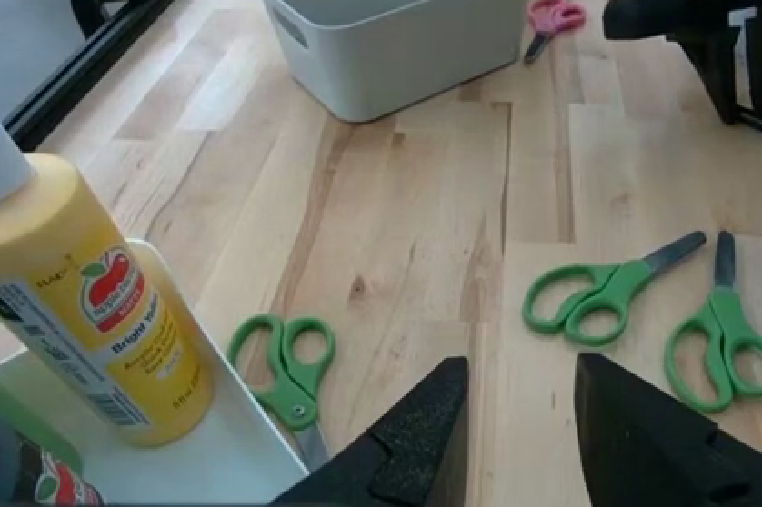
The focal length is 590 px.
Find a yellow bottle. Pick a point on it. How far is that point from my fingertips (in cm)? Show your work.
Where the fingertips would meet: pixel (523, 379), depth ≈ 11.0 cm
Yellow bottle: pixel (17, 231), depth ≈ 18.0 cm
Ahead = object depth - fingertip depth = 18.0 - 11.0 = 7.0 cm
Right of the fingertips ≈ -14.9 cm
Down from the fingertips ≈ -3.3 cm
Straight-line distance = √(ahead² + right² + down²) = √(7.0² + (-14.9)² + (-3.3)²) = 16.8 cm
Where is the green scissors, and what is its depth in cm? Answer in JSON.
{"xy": [731, 337], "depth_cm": 30.6}
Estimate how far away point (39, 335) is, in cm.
20.5
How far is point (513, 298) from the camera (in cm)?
33.6
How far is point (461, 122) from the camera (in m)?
0.451
